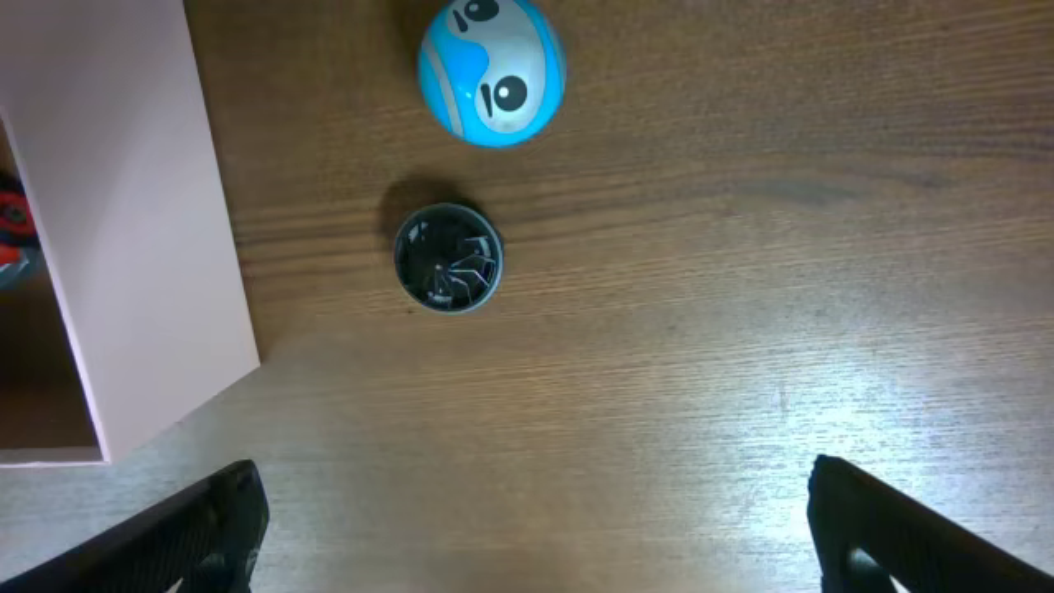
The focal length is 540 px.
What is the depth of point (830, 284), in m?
0.263
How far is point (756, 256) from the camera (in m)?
0.262
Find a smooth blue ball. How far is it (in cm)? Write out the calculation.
Position in the image: (491, 68)
Edge pixels: (419, 74), (565, 74)
Size in the image = 565 - 419 = 146 px
Physical size: about 5.7 cm
Distance from the camera = focal length * physical size / size in the image = 540 * 5.7 / 146 = 21.1 cm
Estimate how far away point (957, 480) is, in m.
0.283
